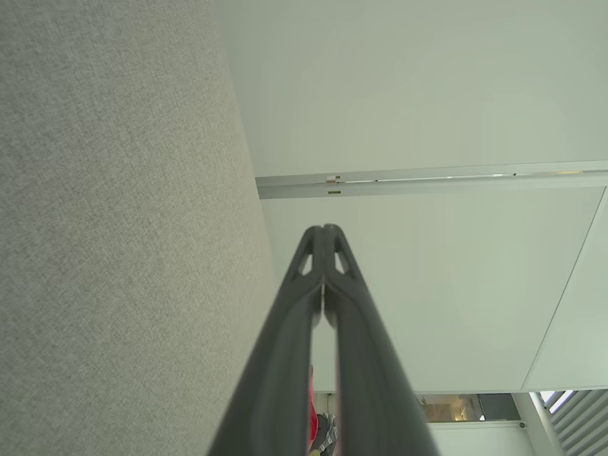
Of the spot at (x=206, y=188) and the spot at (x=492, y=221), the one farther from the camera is the spot at (x=492, y=221).
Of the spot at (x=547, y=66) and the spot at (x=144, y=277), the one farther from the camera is the spot at (x=547, y=66).
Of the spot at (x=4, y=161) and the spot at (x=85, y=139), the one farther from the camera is the spot at (x=85, y=139).
